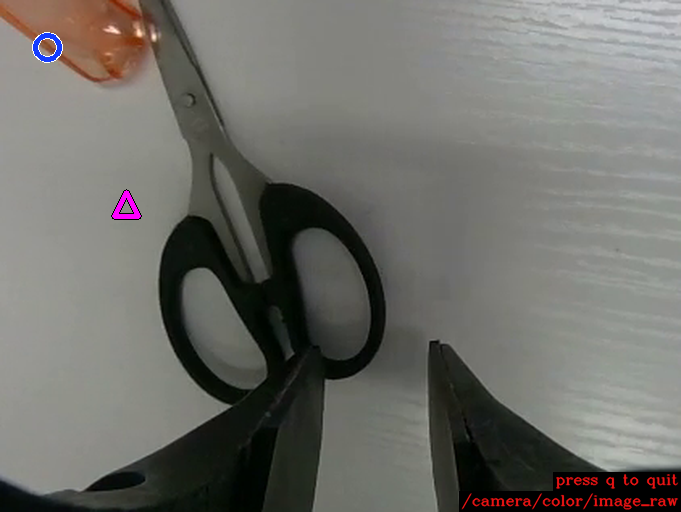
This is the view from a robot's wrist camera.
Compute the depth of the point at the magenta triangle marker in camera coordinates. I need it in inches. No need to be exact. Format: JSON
{"value_in": 7}

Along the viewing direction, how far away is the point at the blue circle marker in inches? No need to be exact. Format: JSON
{"value_in": 6}

